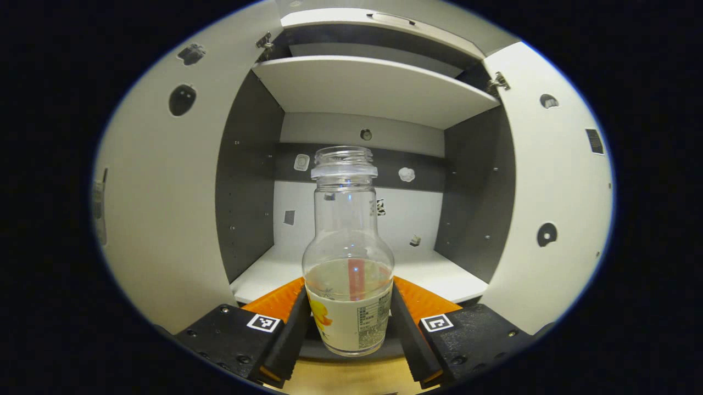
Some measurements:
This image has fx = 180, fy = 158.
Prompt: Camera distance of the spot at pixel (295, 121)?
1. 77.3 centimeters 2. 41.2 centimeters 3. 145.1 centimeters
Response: 2.

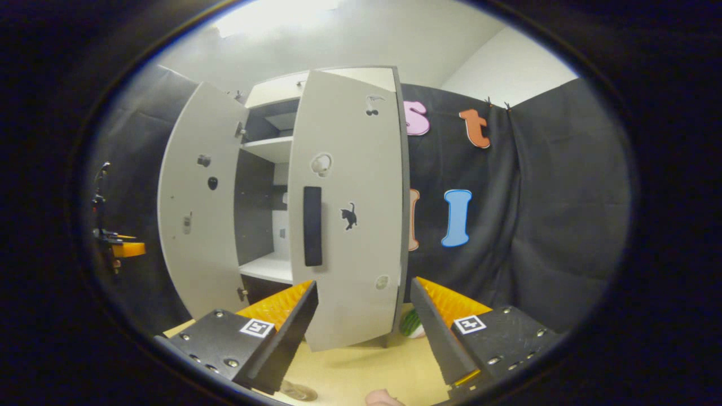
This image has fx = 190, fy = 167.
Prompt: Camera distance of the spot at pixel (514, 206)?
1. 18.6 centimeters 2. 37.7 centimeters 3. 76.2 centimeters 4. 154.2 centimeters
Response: 3.

